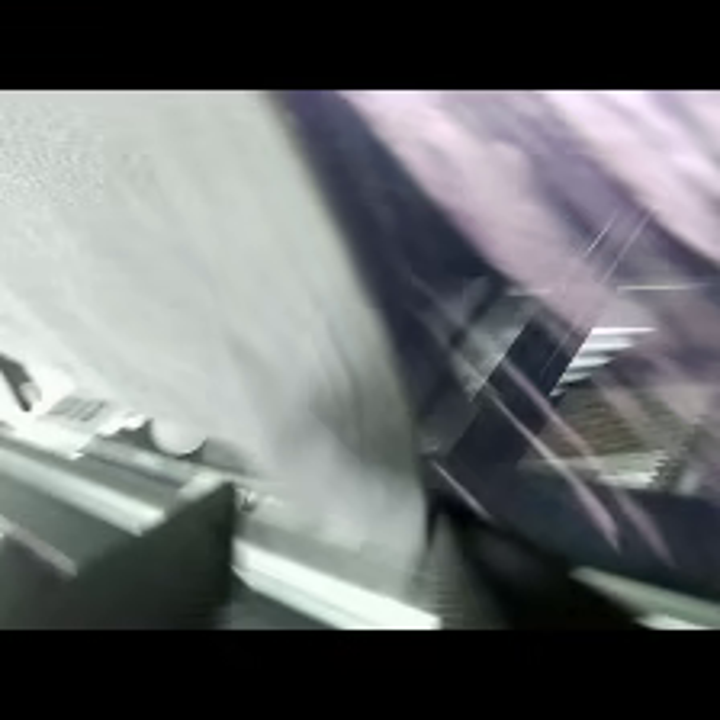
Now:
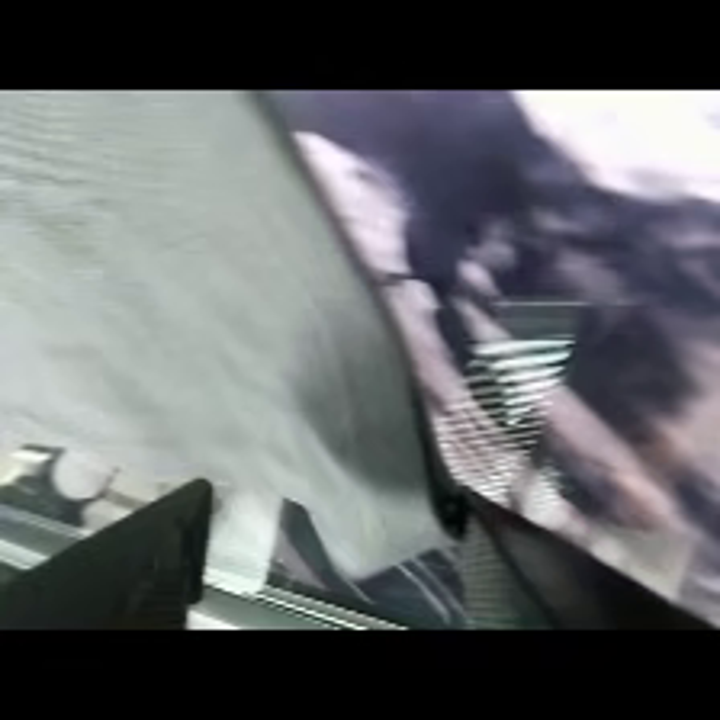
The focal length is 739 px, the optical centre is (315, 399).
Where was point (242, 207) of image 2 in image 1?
out of view
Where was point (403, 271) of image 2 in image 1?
moved
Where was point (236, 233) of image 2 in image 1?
out of view
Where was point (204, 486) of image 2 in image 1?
on the gripper
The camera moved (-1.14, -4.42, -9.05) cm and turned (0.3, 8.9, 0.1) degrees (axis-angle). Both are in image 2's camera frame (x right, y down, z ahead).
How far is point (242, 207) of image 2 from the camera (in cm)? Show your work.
Same point in image 1: out of view, so can't triangulate
Depth ~ 15.6 cm
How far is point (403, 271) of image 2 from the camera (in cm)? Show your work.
Same point in image 1: it moved, so can't triangulate
Depth ~ 14.5 cm
